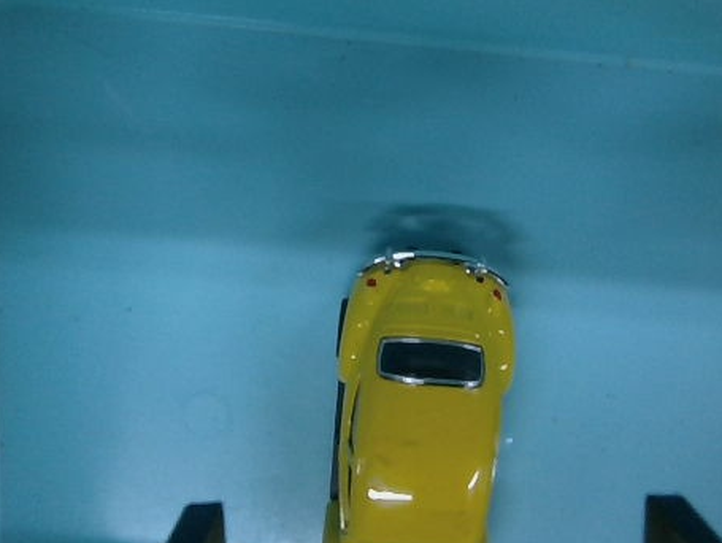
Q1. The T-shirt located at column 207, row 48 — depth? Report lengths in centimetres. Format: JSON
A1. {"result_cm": null}

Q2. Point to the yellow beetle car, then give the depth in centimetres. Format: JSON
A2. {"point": [419, 453], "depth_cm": 18.3}

